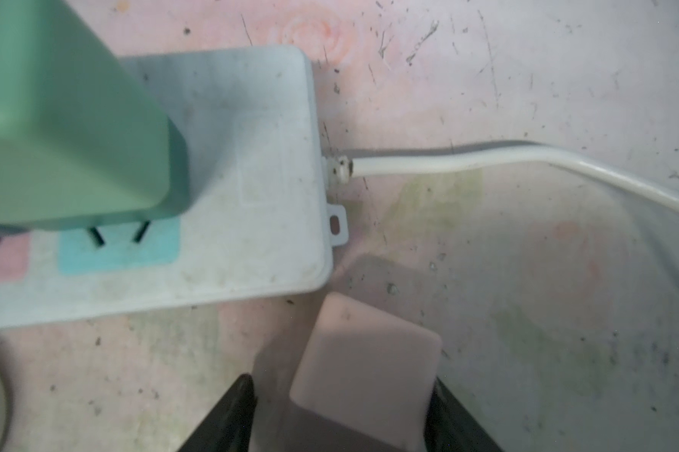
- With the green plug near x=60, y=118 as the goal, is the required motion of the pink plug near x=365, y=364 to the left or to the right in the image?
A: right
B: left
- B
- Tell me whether the green plug near x=60, y=118 needs to go down or up in the image to reach the pink plug near x=365, y=364.
A: up
B: down
- B
- The pink plug near x=365, y=364 doesn't move, so does the green plug near x=60, y=118 have to travel farther from the camera or closer to the camera to get to it?
A: farther
B: closer
- A
